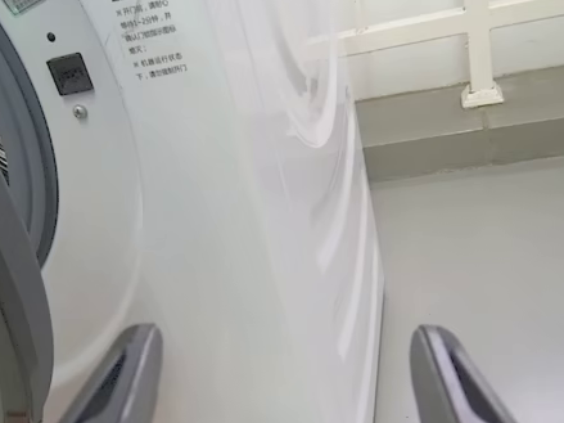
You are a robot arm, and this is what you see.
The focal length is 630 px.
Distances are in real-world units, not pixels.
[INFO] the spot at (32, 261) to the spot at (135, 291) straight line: 5.3 inches
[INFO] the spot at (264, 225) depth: 15.6 inches
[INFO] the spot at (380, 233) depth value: 43.7 inches
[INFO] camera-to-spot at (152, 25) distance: 13.7 inches
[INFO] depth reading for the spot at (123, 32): 13.9 inches
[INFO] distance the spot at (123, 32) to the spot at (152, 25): 0.7 inches
